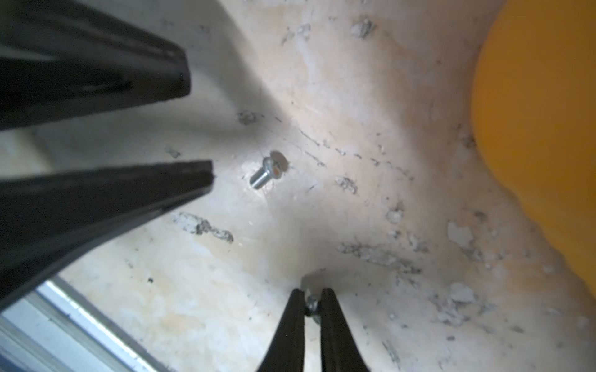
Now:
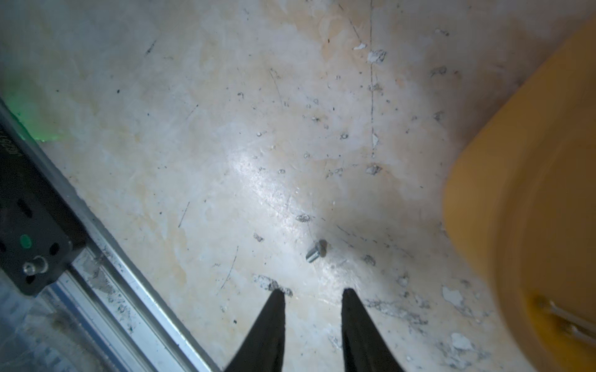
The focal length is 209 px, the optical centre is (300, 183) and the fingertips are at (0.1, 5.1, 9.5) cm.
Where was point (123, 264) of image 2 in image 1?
out of view
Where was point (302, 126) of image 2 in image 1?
out of view
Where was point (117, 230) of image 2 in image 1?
out of view
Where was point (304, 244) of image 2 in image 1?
[248, 161]
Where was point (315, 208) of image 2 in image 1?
[264, 100]
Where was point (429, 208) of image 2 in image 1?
[445, 100]
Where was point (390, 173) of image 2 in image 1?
[390, 35]
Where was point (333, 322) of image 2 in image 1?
[292, 276]
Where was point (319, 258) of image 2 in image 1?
[271, 182]
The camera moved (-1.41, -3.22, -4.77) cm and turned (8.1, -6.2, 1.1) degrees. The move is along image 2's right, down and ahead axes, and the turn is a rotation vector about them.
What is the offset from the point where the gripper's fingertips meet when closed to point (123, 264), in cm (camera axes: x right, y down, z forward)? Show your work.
In image 1: out of view, so can't triangulate
Estimated depth ≈ 15.8 cm
Right of the camera ≈ -13.5 cm
Down from the camera ≈ 5.7 cm
From the fingertips = (right, down, depth) - fingertips = (-13.5, 5.7, 15.8) - (0.1, 5.1, 9.5) = (-13.6, 0.6, 6.3) cm
Between the fingers? no
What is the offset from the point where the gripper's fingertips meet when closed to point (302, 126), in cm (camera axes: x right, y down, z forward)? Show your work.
In image 1: out of view, so can't triangulate
Estimated depth ≈ 12.5 cm
Right of the camera ≈ 0.1 cm
Down from the camera ≈ -3.2 cm
From the fingertips = (right, down, depth) - fingertips = (0.1, -3.2, 12.5) - (0.1, 5.1, 9.5) = (0.0, -8.3, 3.0) cm
Between the fingers? no
